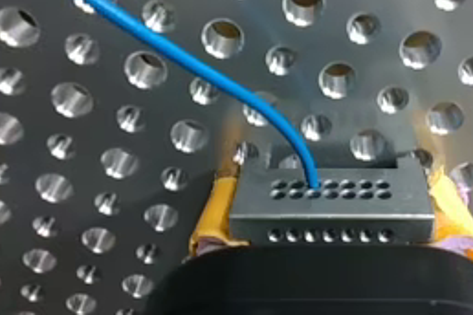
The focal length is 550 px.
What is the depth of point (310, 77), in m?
0.130
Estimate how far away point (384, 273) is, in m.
0.079
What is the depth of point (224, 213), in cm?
12.0
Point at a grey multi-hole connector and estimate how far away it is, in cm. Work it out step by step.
Location: (369, 207)
Endpoints: (235, 200), (429, 200)
Size in pixels = 429 − 235 = 194 px
True size ≈ 4.1 cm
Distance = focal length × true size / size in pixels = 550 × 4.1 / 194 = 11.6 cm
